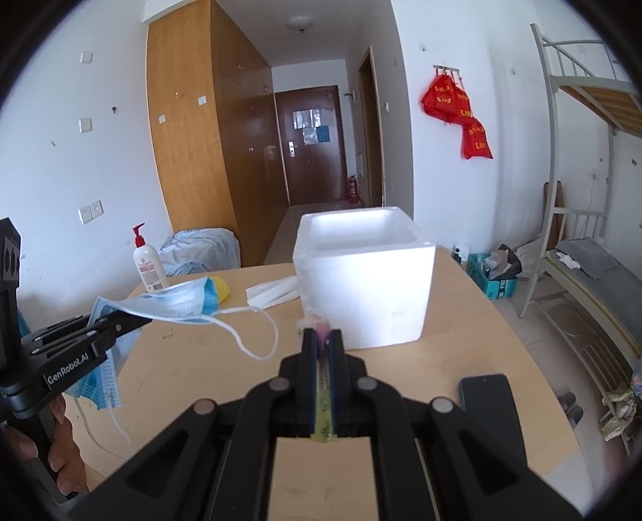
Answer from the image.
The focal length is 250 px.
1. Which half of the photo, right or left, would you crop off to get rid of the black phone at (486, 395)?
Right.
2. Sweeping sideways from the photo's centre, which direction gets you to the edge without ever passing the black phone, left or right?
Left.
